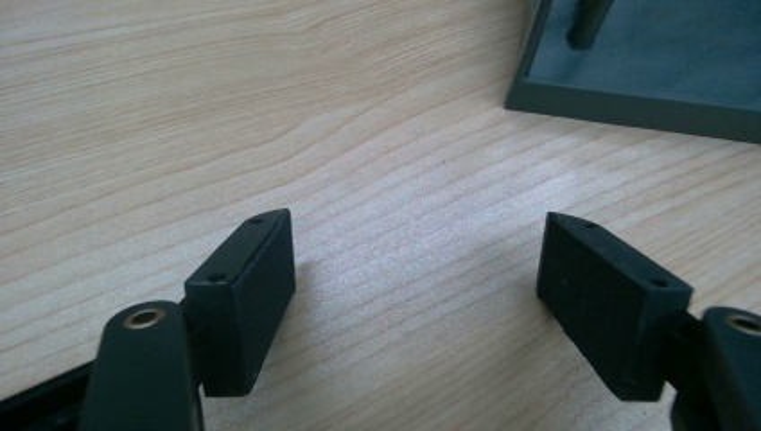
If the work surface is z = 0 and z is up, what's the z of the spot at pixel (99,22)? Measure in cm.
approx. 0.0cm
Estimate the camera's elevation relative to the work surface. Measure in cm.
approx. 10.6cm
